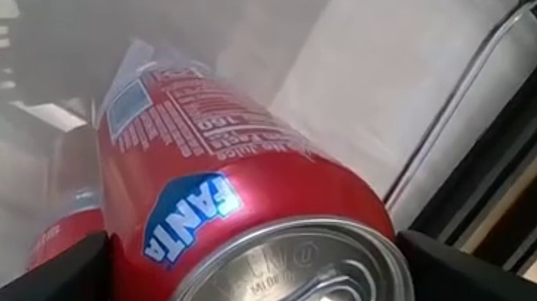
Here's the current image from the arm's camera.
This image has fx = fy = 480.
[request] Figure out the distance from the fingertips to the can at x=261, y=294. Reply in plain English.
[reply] It's 0.9 in.
